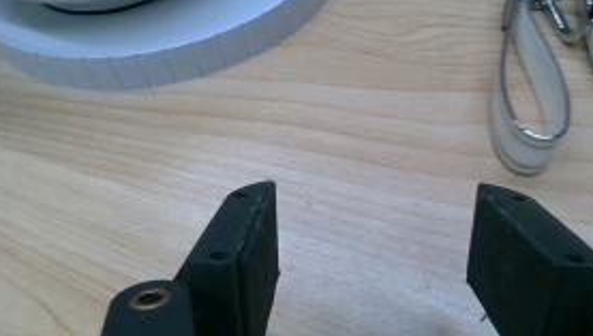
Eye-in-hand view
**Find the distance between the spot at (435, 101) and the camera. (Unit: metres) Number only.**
0.165

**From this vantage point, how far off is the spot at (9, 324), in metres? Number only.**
0.133

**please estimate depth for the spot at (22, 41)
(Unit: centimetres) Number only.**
19.3

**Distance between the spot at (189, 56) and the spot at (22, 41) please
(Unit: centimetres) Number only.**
6.7

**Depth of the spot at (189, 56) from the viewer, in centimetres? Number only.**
18.0

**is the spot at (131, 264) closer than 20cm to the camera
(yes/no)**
Yes

